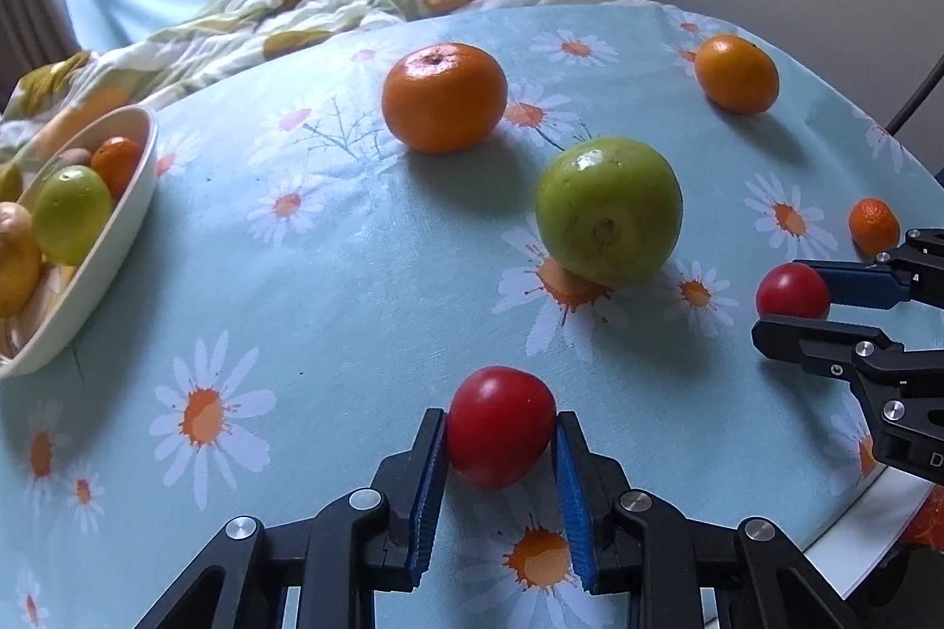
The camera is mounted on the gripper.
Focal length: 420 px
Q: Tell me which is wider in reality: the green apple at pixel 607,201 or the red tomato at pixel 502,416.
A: the green apple
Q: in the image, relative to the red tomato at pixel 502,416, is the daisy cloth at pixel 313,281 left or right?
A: left
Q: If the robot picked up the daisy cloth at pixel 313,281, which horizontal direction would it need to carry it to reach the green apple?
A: right
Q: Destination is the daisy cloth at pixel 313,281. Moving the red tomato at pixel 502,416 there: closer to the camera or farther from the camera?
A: farther
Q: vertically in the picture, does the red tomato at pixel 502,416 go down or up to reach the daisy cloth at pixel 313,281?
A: up
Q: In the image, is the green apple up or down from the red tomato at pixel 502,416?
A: up
